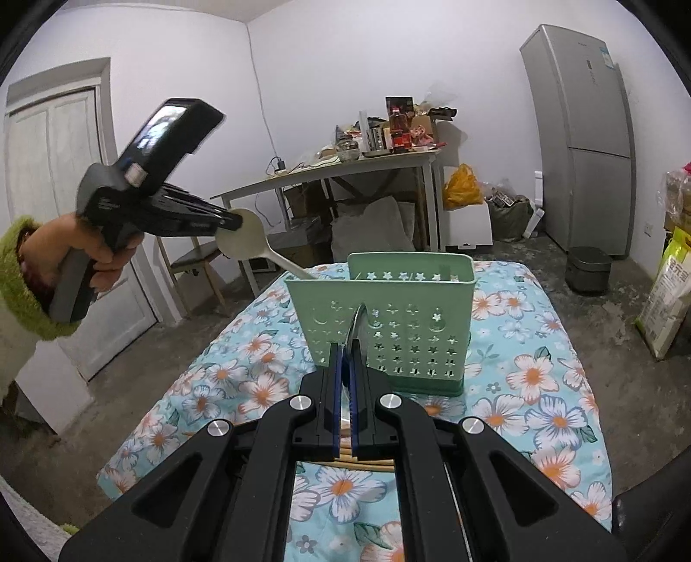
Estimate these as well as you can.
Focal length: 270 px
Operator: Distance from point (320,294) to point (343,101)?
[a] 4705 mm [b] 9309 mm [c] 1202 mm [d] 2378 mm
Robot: [d]
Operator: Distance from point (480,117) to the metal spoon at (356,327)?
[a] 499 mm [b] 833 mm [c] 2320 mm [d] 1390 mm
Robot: [c]
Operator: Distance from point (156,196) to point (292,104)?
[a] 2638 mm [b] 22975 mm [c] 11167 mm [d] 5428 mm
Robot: [a]
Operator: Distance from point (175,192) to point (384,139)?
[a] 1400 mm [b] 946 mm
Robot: [a]
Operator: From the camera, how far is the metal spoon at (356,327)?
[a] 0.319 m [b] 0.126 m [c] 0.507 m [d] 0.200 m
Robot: [b]
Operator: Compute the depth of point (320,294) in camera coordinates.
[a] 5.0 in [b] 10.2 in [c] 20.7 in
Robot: [b]
